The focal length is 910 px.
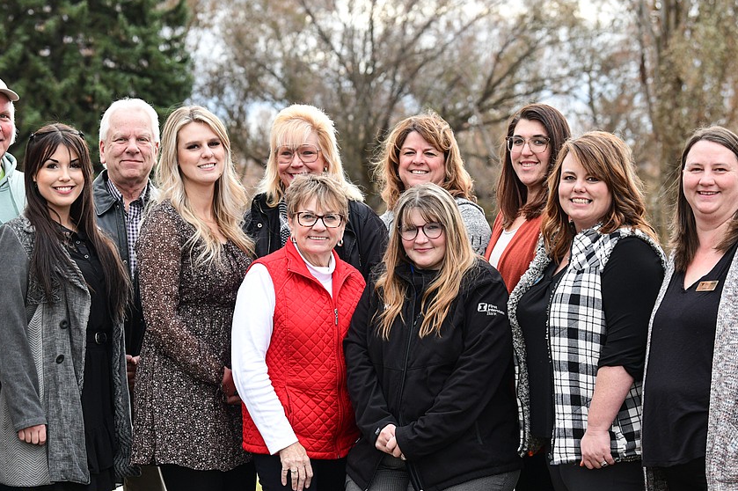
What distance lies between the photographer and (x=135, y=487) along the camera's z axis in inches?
180

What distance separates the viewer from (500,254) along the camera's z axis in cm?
422

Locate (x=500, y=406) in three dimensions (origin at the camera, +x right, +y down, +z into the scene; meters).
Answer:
(0.53, 0.64, 3.68)

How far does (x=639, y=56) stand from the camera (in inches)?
842

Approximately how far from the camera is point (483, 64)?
1013 inches

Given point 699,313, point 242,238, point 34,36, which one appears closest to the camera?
point 699,313

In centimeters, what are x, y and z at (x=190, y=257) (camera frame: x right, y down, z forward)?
(-76, 5, 380)

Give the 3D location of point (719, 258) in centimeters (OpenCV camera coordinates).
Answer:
(127, 5, 339)

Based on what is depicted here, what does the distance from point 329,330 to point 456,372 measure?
0.54 m

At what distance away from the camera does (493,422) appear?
11.9 ft

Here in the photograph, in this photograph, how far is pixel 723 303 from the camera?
3249 millimetres

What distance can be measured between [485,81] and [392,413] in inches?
898

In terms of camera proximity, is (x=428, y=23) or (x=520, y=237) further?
(x=428, y=23)

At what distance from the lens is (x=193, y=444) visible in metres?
3.65

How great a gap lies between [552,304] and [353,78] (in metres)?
22.0

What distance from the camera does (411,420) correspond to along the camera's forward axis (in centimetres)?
355

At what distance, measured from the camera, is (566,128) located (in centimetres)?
427

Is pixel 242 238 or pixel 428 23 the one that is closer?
pixel 242 238

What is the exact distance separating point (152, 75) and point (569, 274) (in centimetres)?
2335

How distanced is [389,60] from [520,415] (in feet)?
72.8

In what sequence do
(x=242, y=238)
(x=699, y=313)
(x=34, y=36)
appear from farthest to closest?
(x=34, y=36) > (x=242, y=238) > (x=699, y=313)

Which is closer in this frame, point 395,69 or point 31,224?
point 31,224

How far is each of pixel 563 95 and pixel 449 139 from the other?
21983 millimetres
